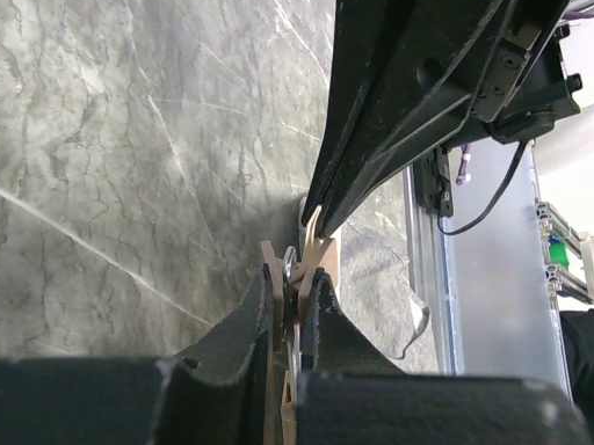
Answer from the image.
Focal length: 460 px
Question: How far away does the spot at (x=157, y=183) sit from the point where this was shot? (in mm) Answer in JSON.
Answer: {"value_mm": 229}

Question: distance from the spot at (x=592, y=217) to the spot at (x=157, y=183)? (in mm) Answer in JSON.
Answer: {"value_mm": 2066}

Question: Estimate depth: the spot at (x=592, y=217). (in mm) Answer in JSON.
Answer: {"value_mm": 1831}

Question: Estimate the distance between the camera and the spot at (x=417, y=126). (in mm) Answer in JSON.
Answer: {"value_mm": 163}

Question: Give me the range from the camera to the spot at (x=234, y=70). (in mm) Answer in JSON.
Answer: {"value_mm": 288}

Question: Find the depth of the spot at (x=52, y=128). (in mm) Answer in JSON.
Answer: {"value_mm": 196}

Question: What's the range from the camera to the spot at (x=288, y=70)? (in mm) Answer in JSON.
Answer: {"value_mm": 331}

